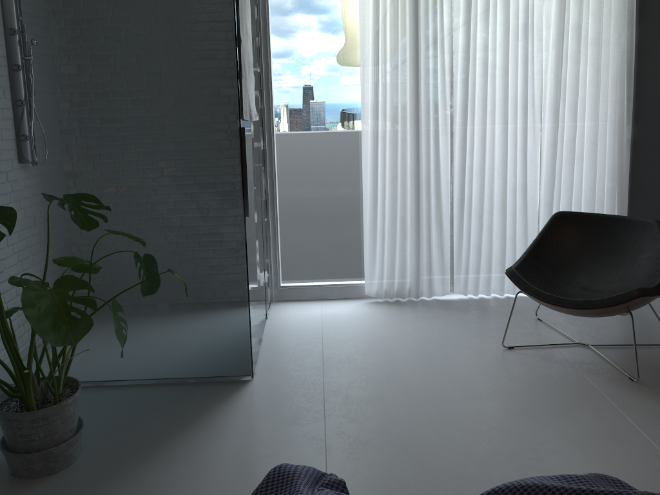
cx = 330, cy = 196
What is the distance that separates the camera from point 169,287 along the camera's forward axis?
2806mm

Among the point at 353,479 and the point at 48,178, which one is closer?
the point at 353,479

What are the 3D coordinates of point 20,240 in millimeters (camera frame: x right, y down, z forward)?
(-1499, 210, 2755)

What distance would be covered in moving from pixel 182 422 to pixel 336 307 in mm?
1595

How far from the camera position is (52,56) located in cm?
263

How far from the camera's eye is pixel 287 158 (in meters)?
3.98

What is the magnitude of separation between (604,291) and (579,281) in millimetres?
156

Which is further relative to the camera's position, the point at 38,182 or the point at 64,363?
the point at 38,182

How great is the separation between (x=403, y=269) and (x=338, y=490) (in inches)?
112

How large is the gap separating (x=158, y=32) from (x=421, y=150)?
6.41 feet

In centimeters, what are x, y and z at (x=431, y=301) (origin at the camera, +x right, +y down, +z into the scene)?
(71, 73, 397)

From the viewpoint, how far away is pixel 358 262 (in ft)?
13.5

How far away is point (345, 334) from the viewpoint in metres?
3.44

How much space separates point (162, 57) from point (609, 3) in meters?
2.91

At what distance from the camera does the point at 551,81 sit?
385 cm

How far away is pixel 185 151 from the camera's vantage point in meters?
2.71

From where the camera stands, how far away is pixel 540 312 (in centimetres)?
370

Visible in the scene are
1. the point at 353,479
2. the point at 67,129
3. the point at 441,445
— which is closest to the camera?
the point at 353,479

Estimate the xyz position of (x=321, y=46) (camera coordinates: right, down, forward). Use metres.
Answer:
(-0.06, -1.02, 3.88)

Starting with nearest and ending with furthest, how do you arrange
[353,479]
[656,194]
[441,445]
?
[353,479]
[441,445]
[656,194]

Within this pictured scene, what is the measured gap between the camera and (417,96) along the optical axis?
3769 millimetres

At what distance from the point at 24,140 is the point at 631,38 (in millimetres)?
3701
